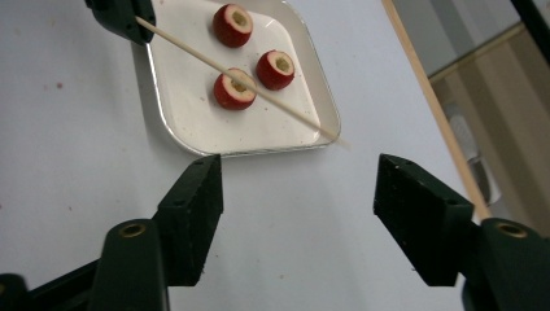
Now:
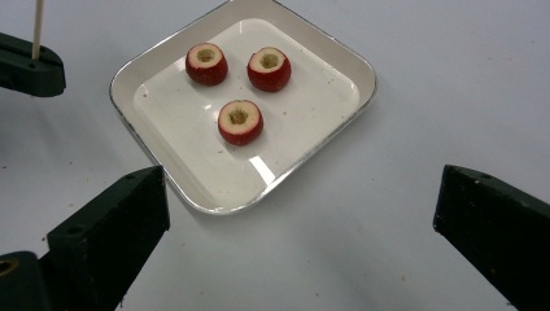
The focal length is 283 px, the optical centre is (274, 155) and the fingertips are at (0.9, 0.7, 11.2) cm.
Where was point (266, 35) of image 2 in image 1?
[282, 44]
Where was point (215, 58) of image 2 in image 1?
[245, 28]
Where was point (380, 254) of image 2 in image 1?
[275, 252]
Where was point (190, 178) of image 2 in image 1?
[165, 99]
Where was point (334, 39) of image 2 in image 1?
[327, 85]
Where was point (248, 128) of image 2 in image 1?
[242, 99]
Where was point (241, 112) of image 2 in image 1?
[240, 83]
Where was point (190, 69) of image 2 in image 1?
[220, 18]
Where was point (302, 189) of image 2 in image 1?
[247, 172]
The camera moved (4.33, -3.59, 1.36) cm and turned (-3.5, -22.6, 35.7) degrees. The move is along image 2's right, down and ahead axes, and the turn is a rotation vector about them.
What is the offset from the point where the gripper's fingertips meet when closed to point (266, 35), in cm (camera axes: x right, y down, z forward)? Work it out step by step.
Same point in image 1: (282, 44)
Lens distortion: small
Without the rotation = (282, 44) rotated by (3.5, 22.6, -35.7) degrees = (315, 2)
Shift in x = 315 - 266 = 49 px
Pixels from centre = 315 - 274 = 41 px
Depth = (focal length × move right - pixels from centre × move ahead) / shift = (283 × 4.33 - 41 × 1.36) / 49 = (1225.39 - 55.76) / 49 = 1169.63 / 49 = 23.9 cm
Right of the camera = (x - centre x) × depth / focal length = (266 - 274) × 23.9 / 283 = -0.7 cm
Down from the camera = (y - centre y) × depth / focal length = (35 - 155) × 23.9 / 283 = -10.1 cm
From the fingertips = (right, down, depth) - fingertips = (-0.7, -10.1, 23.9) - (0.9, 0.7, 11.2) = (-1.6, -10.8, 12.7) cm
Between the fingers? no
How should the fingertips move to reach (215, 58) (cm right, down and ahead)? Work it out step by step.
Same point in image 1: (245, 28)
Lens distortion: small
Without the rotation = (245, 28) rotated by (3.5, 22.6, -35.7) degrees = (276, 18)
Shift in x = 276 - 215 = 61 px
Pixels from centre = 276 - 274 = 2 px
Depth = (focal length × move right - pixels from centre × move ahead) / shift = (283 × 4.33 - 2 × 1.36) / 61 = (1225.39 - 2.72) / 61 = 1222.67 / 61 = 20.0 cm
Right of the camera = (x - centre x) × depth / focal length = (215 - 274) × 20.0 / 283 = -4.2 cm
Down from the camera = (y - centre y) × depth / focal length = (58 - 155) × 20.0 / 283 = -6.9 cm
From the fingertips = (right, down, depth) - fingertips = (-4.2, -6.9, 20.0) - (0.9, 0.7, 11.2) = (-5.1, -7.6, 8.8) cm
Between the fingers? no
